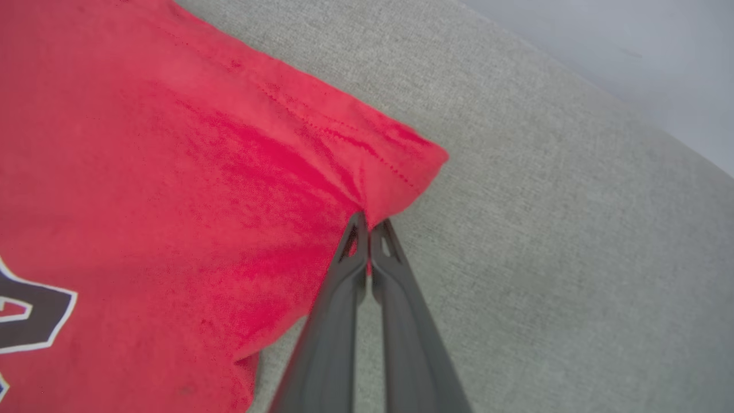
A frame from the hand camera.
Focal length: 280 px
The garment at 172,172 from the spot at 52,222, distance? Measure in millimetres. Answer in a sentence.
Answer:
The vector from the garment at 172,172 to the spot at 52,222 has a length of 58 millimetres.
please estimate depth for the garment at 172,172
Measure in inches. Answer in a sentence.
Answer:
The range from the camera to the garment at 172,172 is 5.1 inches.
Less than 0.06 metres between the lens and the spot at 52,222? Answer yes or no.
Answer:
no
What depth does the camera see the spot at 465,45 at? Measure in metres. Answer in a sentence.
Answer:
The distance between the lens and the spot at 465,45 is 0.160 metres.
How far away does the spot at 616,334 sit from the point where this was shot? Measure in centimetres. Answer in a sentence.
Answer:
The camera is separated from the spot at 616,334 by 15.4 centimetres.
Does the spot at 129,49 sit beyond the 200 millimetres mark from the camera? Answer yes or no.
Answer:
no
